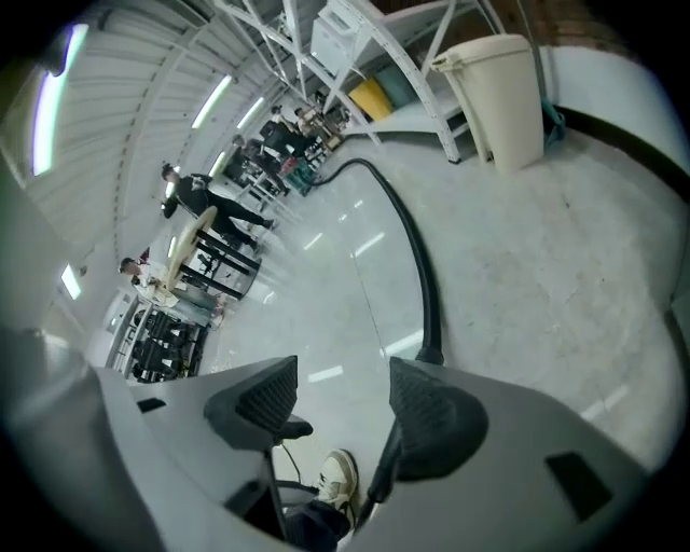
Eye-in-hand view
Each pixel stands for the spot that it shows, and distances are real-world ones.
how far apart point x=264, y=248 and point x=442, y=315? Somewhere around 209.1 cm.
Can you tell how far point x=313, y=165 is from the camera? Somewhere near 267.0 cm.
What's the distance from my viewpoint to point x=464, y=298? Maybe 31.9 cm.
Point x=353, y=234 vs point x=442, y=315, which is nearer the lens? Looks like point x=442, y=315.
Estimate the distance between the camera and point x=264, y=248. It's about 195.5 cm away.
